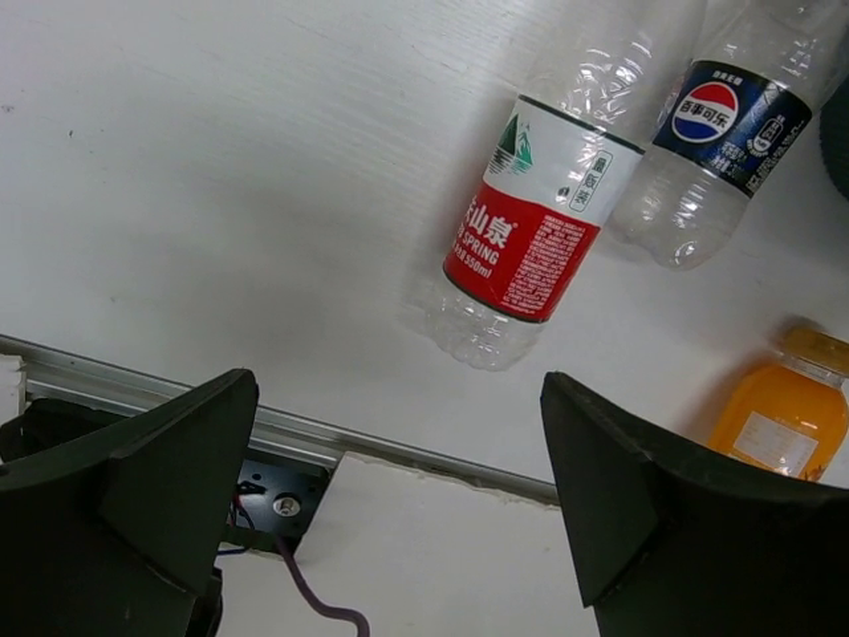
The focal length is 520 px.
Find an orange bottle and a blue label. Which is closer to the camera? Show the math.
Orange bottle: at (785, 418), depth ≈ 31.2 cm
Blue label: at (732, 122), depth ≈ 22.4 cm
Depths: 22.4 < 31.2
Answer: blue label
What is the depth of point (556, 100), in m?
0.260
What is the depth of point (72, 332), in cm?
31.1
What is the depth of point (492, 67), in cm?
25.3
